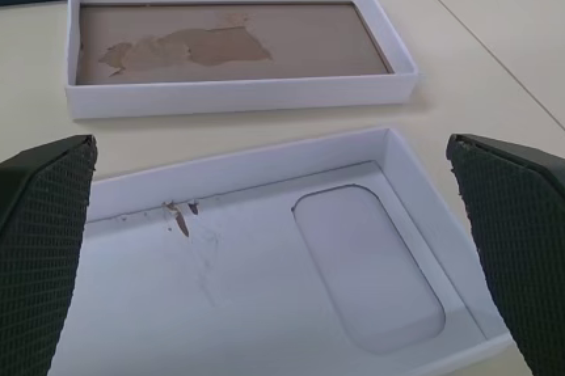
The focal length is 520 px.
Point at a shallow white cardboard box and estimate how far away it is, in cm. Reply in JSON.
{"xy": [134, 98], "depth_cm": 24.6}
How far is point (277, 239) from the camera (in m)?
0.211
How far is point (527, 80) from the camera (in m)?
0.291
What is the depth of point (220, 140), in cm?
24.5
